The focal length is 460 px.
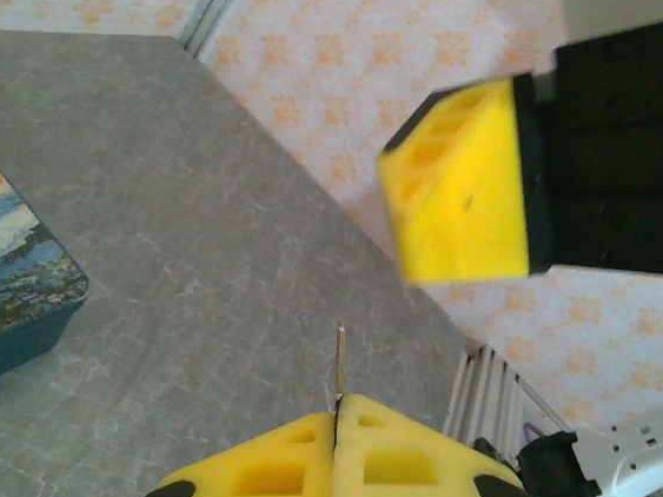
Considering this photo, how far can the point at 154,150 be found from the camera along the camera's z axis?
0.56 meters

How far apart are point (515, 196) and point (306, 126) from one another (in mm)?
692

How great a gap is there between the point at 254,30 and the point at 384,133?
277 mm

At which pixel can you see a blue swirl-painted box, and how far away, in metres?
(11,279), 0.282 metres

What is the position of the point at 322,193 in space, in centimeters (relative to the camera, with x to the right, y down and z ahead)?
(-1.5, -9.0, 76.1)

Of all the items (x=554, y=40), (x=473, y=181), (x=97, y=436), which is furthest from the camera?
(x=554, y=40)

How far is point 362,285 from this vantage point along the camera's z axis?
665 millimetres

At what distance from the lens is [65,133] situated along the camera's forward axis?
0.49 m

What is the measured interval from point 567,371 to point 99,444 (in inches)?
27.76

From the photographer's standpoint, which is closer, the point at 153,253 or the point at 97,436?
the point at 97,436

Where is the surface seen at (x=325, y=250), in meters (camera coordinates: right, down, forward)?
(-0.008, 0.003, 0.662)

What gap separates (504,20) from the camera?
24.47 inches

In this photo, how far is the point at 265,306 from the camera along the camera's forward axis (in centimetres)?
51.6

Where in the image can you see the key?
(340, 363)

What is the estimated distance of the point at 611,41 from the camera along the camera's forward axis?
124 mm

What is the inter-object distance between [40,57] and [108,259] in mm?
292

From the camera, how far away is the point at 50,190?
0.43 meters

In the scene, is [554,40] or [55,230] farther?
[554,40]

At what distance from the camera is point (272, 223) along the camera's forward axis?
2.040 feet
